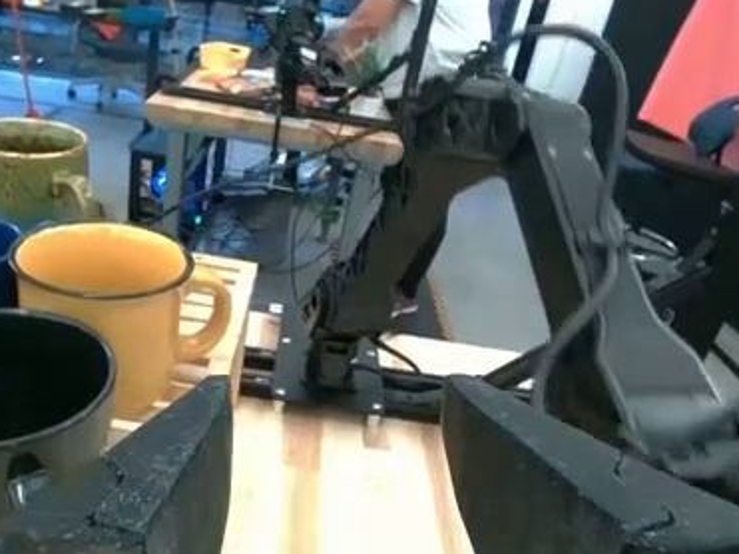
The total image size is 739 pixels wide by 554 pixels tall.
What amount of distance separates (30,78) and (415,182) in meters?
5.293

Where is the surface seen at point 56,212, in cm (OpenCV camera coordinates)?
(-25.2, -5.2, 49.1)

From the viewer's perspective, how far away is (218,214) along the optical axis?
3.233 metres

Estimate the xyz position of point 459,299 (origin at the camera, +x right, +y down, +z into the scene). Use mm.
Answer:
(433, 117, 3311)

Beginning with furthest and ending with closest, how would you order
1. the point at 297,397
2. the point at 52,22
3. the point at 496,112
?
the point at 52,22 → the point at 297,397 → the point at 496,112

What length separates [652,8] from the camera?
453.7 cm

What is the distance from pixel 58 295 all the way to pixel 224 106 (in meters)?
1.790

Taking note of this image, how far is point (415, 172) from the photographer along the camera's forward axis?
0.511m

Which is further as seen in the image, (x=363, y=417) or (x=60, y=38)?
(x=60, y=38)

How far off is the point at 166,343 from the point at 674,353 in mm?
297

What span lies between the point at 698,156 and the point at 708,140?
0.092 meters

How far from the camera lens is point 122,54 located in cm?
474.2

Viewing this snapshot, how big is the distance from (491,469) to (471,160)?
16.13 inches

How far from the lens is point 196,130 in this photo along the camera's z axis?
78.65 inches

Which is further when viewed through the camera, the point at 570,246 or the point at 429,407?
the point at 429,407

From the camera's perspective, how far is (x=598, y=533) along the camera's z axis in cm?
6.6

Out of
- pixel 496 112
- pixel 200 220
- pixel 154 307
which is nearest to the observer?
pixel 154 307

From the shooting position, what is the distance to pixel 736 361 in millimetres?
3322

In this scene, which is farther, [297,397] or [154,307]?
[297,397]

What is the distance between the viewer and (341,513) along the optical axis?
610 mm

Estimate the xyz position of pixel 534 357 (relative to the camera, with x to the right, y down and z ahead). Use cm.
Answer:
(18.2, 9.1, 75.4)

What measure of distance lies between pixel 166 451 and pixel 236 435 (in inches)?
24.86

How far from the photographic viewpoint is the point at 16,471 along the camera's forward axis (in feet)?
0.835
